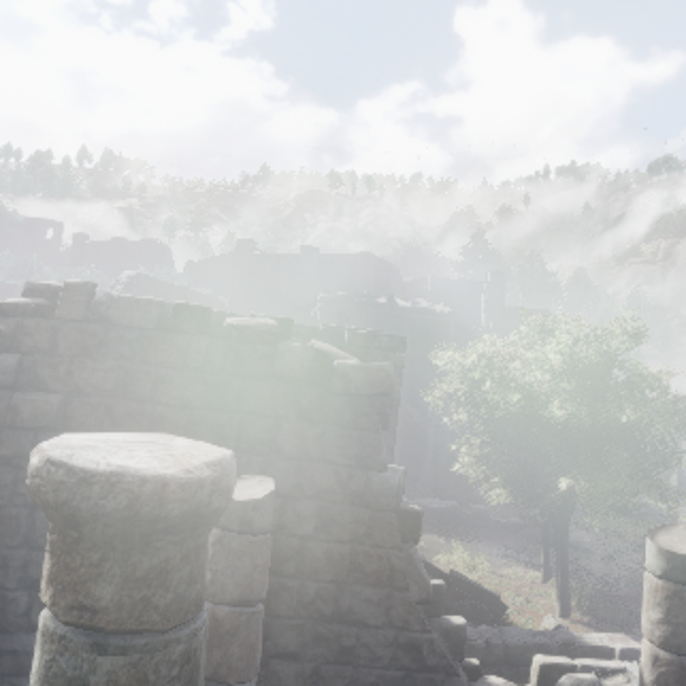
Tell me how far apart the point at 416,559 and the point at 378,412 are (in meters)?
1.71

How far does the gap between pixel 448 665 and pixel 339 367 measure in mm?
3510

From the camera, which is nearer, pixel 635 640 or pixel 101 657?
pixel 101 657

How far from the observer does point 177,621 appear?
2179 mm

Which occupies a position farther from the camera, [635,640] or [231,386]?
[635,640]

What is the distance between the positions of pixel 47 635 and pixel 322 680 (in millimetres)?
6741

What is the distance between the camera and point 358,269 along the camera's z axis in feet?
163

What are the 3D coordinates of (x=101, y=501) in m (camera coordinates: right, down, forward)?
(-0.67, 0.42, 2.04)

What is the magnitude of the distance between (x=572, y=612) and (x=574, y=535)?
346 inches

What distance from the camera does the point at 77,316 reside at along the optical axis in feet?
26.8

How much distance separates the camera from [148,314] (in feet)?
26.9

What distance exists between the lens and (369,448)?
8.29 meters

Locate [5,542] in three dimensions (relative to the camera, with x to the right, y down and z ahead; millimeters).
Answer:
(-3672, 2086, 8127)

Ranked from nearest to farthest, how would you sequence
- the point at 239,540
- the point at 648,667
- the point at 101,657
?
the point at 101,657 → the point at 239,540 → the point at 648,667

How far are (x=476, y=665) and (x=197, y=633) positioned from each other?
7.46 metres

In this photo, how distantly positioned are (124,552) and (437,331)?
35.9 meters

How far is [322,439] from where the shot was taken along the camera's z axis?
8280 mm

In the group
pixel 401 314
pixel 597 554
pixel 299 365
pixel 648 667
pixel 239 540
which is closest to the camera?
pixel 239 540

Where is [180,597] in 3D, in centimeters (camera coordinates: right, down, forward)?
(-47, 72, 219)

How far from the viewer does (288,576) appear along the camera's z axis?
8250mm

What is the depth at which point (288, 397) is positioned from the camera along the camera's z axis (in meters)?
8.27

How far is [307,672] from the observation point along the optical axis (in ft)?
27.1

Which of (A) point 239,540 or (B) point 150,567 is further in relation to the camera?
(A) point 239,540
